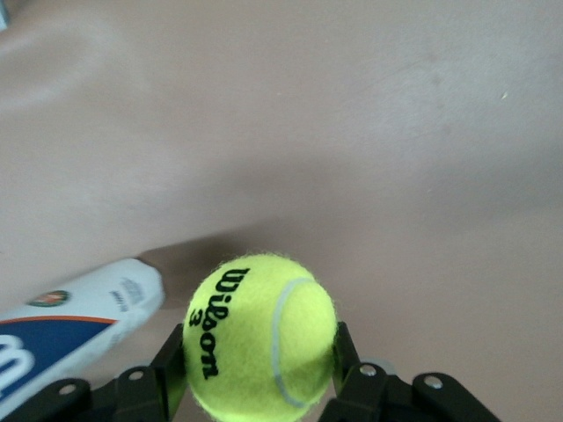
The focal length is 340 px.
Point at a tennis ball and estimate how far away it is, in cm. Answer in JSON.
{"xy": [260, 323], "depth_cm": 11.7}
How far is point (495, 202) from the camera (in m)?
0.329
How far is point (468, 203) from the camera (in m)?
0.333
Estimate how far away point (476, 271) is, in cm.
34.5
